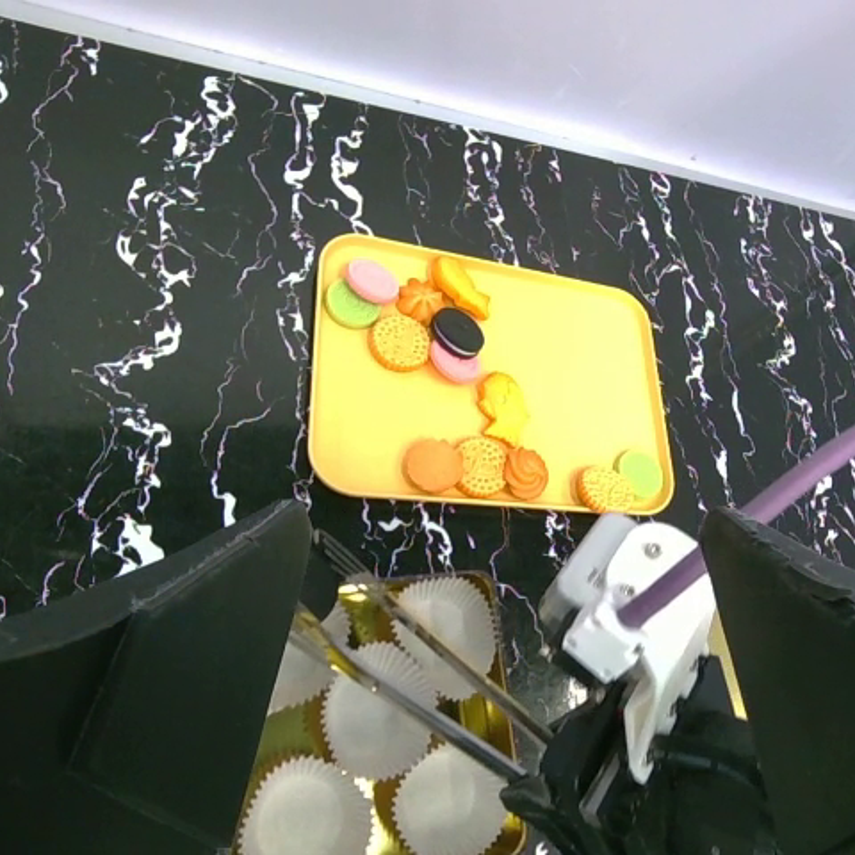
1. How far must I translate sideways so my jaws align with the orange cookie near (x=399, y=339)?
9.0 centimetres to the left.
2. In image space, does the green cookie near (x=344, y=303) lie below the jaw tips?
No.
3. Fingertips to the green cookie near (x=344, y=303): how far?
42.7 centimetres.
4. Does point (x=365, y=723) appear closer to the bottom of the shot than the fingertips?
Yes.
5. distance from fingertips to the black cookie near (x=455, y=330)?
42.1 centimetres.
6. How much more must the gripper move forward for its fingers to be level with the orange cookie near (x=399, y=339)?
32.5 centimetres.
